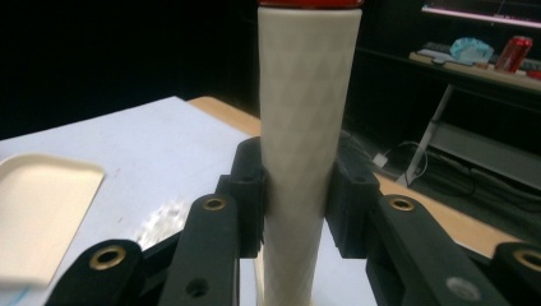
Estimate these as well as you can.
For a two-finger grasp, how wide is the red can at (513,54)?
Around 6.1 cm across.
